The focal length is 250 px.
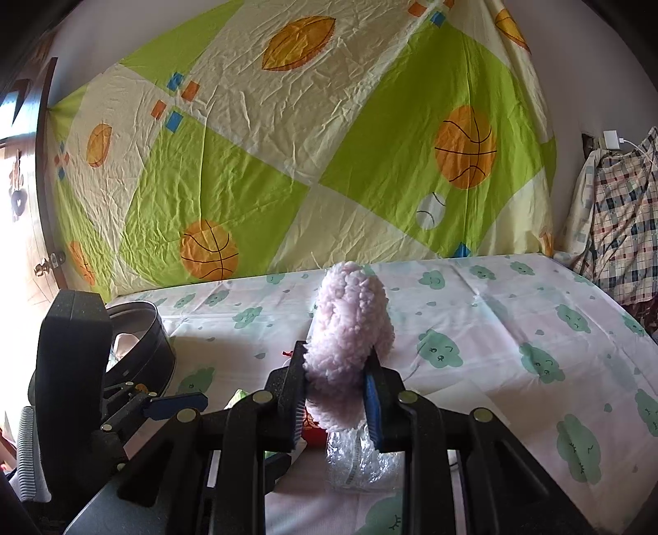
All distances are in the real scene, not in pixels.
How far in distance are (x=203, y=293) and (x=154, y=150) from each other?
1.116ft

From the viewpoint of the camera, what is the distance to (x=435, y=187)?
411 mm

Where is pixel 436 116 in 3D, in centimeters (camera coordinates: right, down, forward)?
(18.7, -29.9, 35.3)

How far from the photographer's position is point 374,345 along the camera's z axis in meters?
0.103

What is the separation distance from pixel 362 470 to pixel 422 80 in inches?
20.91

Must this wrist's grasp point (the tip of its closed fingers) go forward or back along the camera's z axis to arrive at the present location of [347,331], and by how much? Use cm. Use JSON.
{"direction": "back", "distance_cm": 3.4}

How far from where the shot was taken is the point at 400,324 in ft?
0.969

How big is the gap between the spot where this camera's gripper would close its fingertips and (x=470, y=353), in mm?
173

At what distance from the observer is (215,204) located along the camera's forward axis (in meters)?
0.435

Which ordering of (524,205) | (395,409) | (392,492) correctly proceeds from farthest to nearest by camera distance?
1. (524,205)
2. (392,492)
3. (395,409)

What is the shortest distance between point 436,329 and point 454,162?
1.022ft

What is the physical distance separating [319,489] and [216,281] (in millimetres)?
495

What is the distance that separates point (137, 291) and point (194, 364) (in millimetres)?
489

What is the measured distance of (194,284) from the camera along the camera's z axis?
1.744 ft

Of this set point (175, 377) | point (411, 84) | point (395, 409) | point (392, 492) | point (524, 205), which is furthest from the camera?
point (524, 205)

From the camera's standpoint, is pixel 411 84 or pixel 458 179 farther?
pixel 458 179

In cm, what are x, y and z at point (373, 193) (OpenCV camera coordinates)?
(7.5, -16.3, 43.6)

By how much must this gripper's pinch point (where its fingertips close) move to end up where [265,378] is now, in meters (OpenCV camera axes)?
(-0.069, 0.062, 0.113)

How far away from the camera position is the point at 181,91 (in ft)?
1.082

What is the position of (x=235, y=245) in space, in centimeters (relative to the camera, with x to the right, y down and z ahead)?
(-19.5, -7.7, 48.1)

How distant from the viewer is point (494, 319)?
262 mm

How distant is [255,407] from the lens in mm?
71

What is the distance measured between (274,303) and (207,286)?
0.219 m

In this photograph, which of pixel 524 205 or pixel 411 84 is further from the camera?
pixel 524 205

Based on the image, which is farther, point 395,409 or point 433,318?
point 433,318

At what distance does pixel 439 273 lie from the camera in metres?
0.408

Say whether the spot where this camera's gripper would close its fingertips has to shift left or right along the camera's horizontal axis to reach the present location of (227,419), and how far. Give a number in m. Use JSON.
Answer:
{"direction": "left", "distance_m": 0.033}
